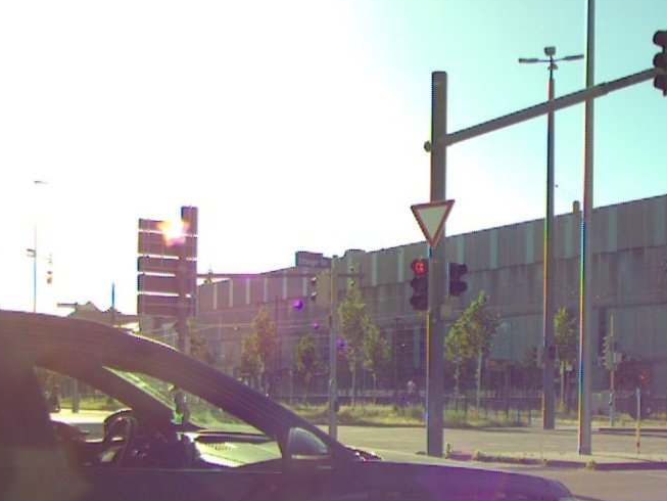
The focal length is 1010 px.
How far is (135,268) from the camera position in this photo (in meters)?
33.1

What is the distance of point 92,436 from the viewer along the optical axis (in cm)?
473

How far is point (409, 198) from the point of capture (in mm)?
16657

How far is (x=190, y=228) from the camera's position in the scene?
34025mm

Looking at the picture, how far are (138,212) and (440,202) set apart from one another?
743 inches

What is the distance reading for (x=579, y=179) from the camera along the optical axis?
19834 mm

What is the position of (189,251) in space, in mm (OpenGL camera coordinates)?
(-4738, -93, -33796)

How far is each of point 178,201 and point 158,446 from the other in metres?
29.6

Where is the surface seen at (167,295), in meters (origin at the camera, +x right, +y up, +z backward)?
(-5.40, -1.49, -33.34)

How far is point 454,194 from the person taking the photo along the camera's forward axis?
16.3m

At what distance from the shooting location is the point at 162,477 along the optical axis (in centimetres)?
416

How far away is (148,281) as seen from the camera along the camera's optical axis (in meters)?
33.3

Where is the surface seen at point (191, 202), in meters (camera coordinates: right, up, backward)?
(-4.68, 1.45, -34.09)

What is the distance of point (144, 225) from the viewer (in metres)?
33.5

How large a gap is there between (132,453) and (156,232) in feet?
95.8
